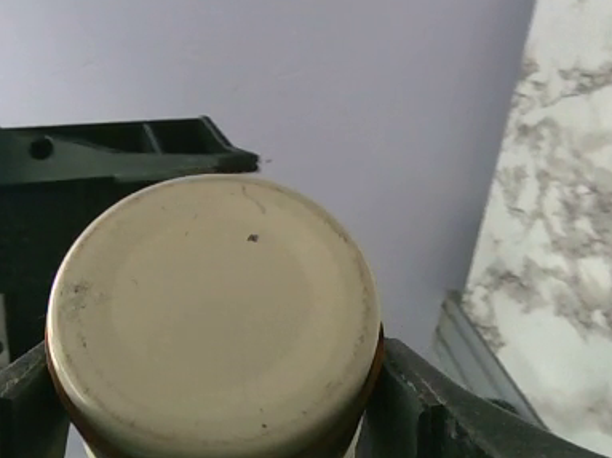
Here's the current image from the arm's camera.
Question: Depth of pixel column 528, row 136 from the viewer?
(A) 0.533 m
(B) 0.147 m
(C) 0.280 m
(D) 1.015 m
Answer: (A)

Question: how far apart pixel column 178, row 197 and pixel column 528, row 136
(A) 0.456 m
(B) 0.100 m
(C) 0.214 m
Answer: (A)

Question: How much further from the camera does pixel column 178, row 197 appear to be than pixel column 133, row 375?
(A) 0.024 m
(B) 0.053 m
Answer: (A)

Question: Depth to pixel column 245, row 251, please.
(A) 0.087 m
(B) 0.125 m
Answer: (B)

